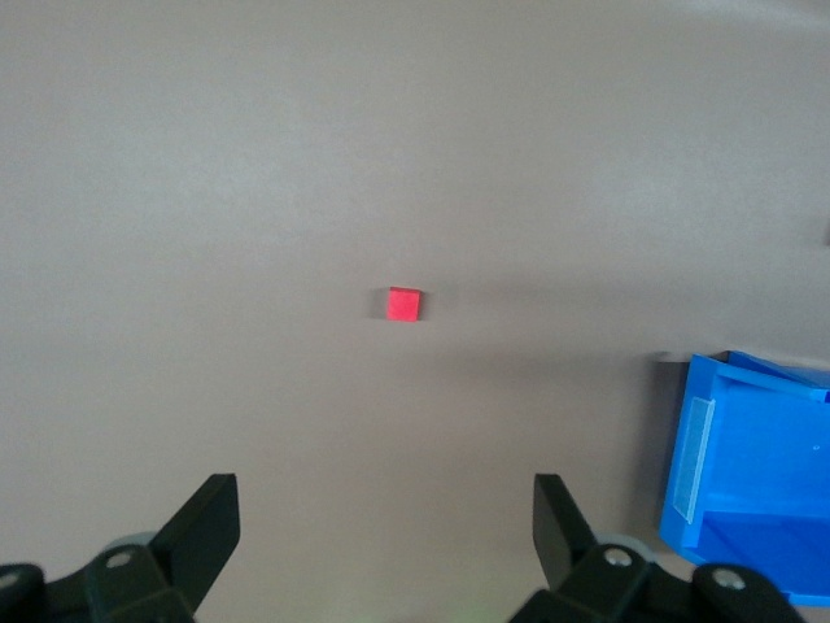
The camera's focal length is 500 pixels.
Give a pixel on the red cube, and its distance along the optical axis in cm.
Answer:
x=405, y=304, 58.6 centimetres
